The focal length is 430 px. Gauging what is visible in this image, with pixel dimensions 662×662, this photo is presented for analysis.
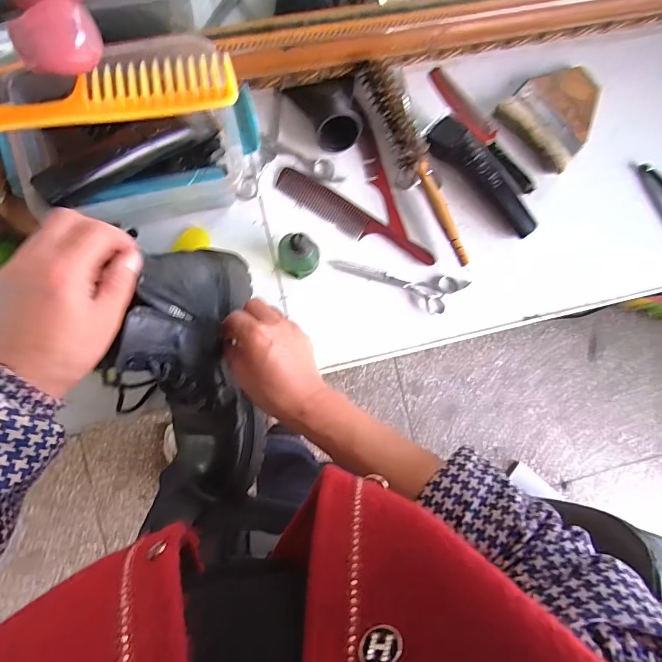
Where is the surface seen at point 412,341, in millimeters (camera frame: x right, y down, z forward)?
(99, 13, 518)

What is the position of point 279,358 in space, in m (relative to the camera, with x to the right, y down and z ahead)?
(-0.042, 0.022, 0.349)

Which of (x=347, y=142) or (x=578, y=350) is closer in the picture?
(x=347, y=142)

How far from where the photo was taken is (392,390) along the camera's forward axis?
1.29 m

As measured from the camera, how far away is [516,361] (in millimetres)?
1362

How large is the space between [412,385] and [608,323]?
702mm

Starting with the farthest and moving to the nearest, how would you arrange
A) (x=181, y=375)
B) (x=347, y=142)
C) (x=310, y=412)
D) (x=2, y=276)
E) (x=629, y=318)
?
(x=629, y=318), (x=347, y=142), (x=181, y=375), (x=310, y=412), (x=2, y=276)

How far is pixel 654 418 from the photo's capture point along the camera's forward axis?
56.03 inches

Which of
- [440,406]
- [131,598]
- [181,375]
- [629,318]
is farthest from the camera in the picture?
[629,318]

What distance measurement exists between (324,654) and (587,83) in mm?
667

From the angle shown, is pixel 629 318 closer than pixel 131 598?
No

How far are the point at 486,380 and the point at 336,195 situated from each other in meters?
1.01

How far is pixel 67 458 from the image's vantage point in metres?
1.16

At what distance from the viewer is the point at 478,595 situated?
170mm

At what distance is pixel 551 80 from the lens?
1.786ft

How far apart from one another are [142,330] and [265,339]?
0.313 feet

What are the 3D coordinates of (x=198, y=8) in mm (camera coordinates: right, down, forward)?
(-157, -382, 511)

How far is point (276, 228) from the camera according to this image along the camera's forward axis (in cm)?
50.3

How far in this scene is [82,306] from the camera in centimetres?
26.7

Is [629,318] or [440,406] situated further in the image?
[629,318]

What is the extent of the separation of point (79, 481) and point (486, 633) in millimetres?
1292

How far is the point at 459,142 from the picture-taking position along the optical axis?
0.50 metres

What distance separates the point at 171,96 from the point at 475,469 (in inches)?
15.72
